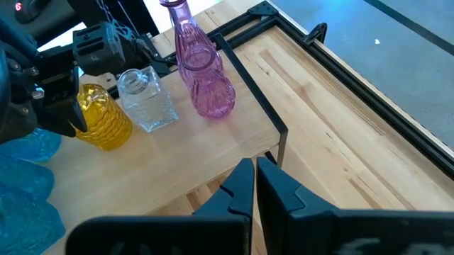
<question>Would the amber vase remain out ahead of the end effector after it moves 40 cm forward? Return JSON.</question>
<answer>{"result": false}</answer>
